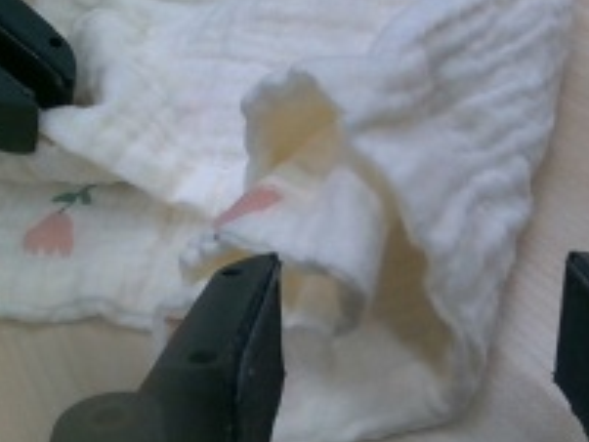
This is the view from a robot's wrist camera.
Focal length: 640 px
- Let me know the depth of the spot at x=106, y=162.
(a) 86 millimetres (b) 170 millimetres
- (b) 170 millimetres
- How much distance separates the camera from the spot at x=552, y=367?
(a) 194 millimetres (b) 127 millimetres (c) 451 millimetres (d) 296 millimetres
- (b) 127 millimetres
- Which sits in front relative to the camera, the spot at x=224, y=36 or the spot at x=315, y=209?
(a) the spot at x=224, y=36 (b) the spot at x=315, y=209
- (b) the spot at x=315, y=209
